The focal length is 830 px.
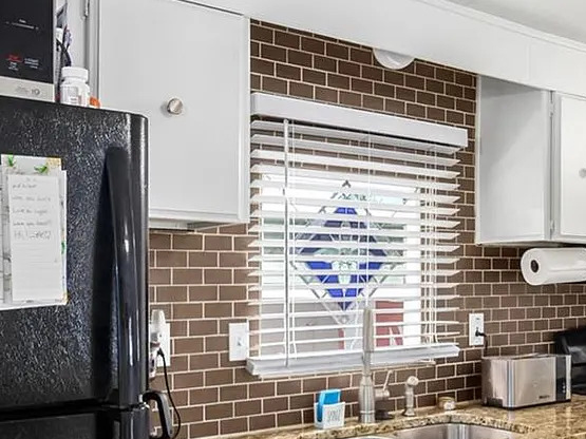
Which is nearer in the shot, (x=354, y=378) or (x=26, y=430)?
(x=26, y=430)

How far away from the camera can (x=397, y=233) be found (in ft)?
10.0

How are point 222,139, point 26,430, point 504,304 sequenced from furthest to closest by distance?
point 504,304
point 222,139
point 26,430

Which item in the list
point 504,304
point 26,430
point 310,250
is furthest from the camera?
point 504,304

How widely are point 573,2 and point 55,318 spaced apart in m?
2.21

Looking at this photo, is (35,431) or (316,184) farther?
(316,184)

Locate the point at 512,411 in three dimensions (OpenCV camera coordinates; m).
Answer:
(0.83, 0.72, 3.05)

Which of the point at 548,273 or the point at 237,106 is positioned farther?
the point at 548,273

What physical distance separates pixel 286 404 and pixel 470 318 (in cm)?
93

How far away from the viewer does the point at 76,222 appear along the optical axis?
129 centimetres

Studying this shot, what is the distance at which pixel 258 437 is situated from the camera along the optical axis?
102 inches

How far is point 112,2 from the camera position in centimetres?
206

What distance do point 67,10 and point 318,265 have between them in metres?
1.22

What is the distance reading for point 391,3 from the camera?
106 inches

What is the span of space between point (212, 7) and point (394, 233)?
1166 mm

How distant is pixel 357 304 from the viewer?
116 inches

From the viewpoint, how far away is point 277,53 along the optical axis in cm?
277

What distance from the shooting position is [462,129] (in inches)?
127

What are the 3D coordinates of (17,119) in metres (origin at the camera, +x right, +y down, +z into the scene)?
(-0.41, -0.14, 1.25)

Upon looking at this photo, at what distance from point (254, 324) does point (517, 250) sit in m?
1.34

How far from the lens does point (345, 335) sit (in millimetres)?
2909

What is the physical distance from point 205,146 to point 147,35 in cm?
31

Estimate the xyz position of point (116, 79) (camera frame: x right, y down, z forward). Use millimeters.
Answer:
(-422, -333, 2047)
